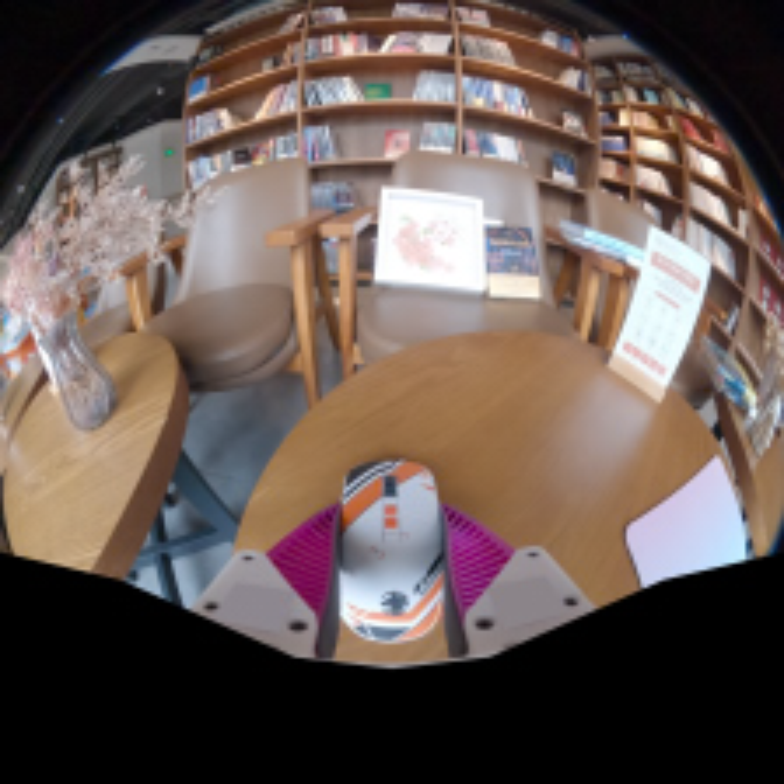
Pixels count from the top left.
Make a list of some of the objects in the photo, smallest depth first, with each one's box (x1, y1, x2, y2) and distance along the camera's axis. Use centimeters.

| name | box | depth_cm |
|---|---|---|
| small round wooden table | [234, 332, 721, 662] | 26.2 |
| brown leather chair | [340, 150, 574, 378] | 61.3 |
| brown leather chair | [126, 161, 336, 406] | 69.6 |
| dark blue book | [486, 228, 539, 298] | 72.0 |
| white framed picture | [374, 189, 486, 294] | 72.8 |
| dark blue book | [480, 133, 500, 158] | 116.6 |
| dark blue book | [553, 150, 578, 186] | 120.6 |

